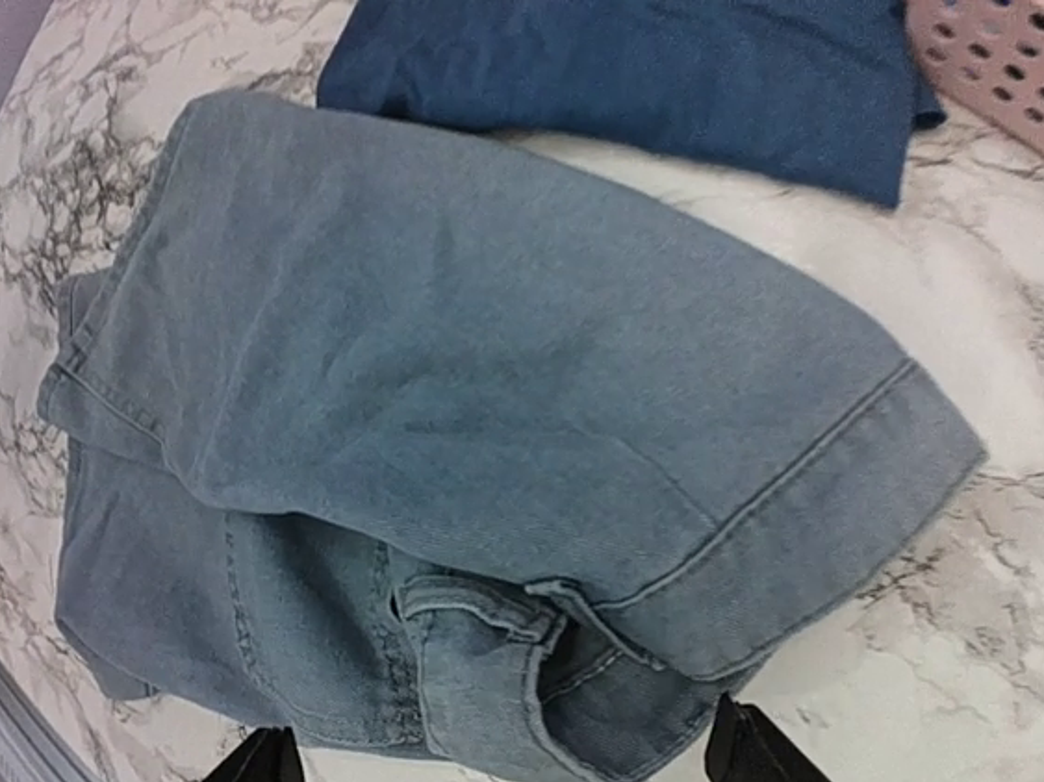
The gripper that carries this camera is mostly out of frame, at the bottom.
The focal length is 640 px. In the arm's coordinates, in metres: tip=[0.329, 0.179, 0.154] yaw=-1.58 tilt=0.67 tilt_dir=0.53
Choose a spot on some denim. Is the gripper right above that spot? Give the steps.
Denim: at (471, 458)
Where the gripper would land: (606, 648)
Offset right in the image ≈ -0.041 m
Offset up in the image ≈ 0.058 m
Image right, in the arm's axes = (cos(yaw), sin(yaw)) = (cos(-1.58), sin(-1.58)) = (-0.009, -1.000)
Image up, in the arm's axes = (-sin(yaw), cos(yaw)) = (1.000, -0.009)
Move = offset right × image right + offset up × image up = -0.041 × (-0.009, -1.000) + 0.058 × (1.000, -0.009) = (0.058, 0.040) m
Target = tip + move = (0.329, 0.179) + (0.058, 0.040) = (0.387, 0.219) m
Length of the move = √(0.058² + 0.040²) = 0.070 m
Lined up (within 0.02 m)? 0.070 ≥ 0.02, so no
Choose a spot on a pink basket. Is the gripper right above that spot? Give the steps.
Pink basket: at (978, 54)
Where the gripper would land: (606, 648)
Offset right in the image ≈ 0.151 m
Offset up in the image ≈ 0.193 m
Image right, in the arm's axes = (cos(yaw), sin(yaw)) = (cos(-1.58), sin(-1.58)) = (-0.009, -1.000)
Image up, in the arm's axes = (-sin(yaw), cos(yaw)) = (1.000, -0.009)
Move = offset right × image right + offset up × image up = 0.151 × (-0.009, -1.000) + 0.193 × (1.000, -0.009) = (0.192, -0.153) m
Target = tip + move = (0.329, 0.179) + (0.192, -0.153) = (0.521, 0.026) m
Length of the move = √(0.192² + (-0.153)²) = 0.246 m
Lined up (within 0.02 m)? 0.246 ≥ 0.02, so no
